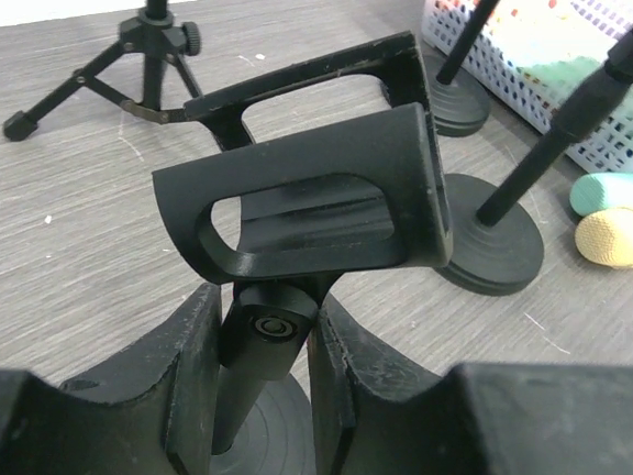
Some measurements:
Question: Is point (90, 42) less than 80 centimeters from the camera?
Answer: yep

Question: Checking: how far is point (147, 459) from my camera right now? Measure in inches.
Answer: The depth is 2.3 inches.

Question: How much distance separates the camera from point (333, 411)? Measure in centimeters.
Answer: About 8.2 centimeters from the camera.

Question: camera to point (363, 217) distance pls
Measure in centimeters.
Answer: 10.2 centimeters from the camera.

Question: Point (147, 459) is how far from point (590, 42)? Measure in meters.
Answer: Around 0.474 meters.

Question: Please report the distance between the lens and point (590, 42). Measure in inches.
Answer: That's 16.3 inches.

